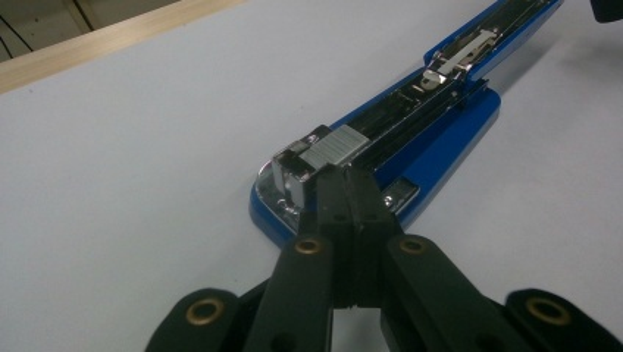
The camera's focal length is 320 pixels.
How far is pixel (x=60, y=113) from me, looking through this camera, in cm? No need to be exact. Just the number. 18
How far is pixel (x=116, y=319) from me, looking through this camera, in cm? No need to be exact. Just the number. 11
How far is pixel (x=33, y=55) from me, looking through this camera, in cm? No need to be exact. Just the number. 27
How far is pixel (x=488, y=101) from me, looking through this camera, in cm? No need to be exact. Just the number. 16
